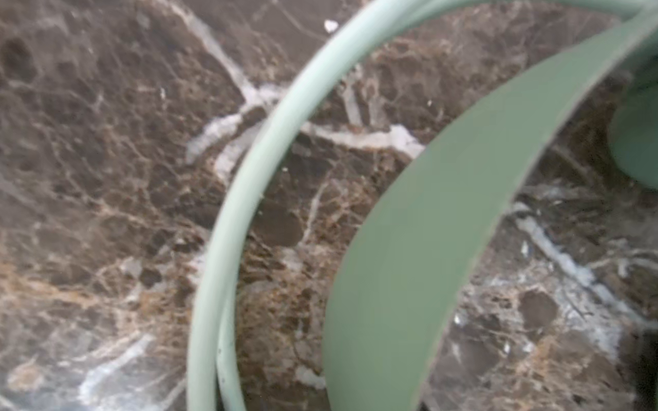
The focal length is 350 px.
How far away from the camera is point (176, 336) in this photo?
9.4 cm

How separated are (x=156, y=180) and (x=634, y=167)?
0.148 m

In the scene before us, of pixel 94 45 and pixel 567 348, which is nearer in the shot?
pixel 94 45

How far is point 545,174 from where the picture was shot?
4.98 inches

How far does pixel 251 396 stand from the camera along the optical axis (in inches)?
3.90

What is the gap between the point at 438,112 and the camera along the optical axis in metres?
0.116

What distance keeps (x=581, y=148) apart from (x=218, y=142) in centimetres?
12.5

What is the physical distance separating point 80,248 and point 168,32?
0.060m

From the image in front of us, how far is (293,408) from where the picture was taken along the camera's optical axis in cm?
10.2

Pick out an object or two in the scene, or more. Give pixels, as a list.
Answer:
- headband (418, 260)

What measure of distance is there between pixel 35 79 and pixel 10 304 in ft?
0.181

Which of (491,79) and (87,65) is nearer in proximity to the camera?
(87,65)

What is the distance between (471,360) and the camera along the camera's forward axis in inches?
4.65

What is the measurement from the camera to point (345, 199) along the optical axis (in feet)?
0.352

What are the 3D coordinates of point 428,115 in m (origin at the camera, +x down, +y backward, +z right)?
(-0.027, -0.115, 0.031)

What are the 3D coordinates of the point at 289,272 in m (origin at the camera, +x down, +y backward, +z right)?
(0.019, -0.102, -0.012)

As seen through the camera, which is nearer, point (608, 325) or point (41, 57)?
point (41, 57)

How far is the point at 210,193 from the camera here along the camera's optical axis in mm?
97
